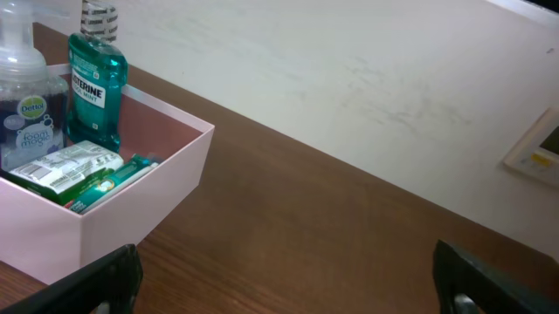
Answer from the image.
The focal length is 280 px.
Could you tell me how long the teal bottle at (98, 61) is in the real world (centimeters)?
Roughly 12.2 cm at its longest.
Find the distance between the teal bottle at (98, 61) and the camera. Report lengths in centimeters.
It's 29.5 cm away.
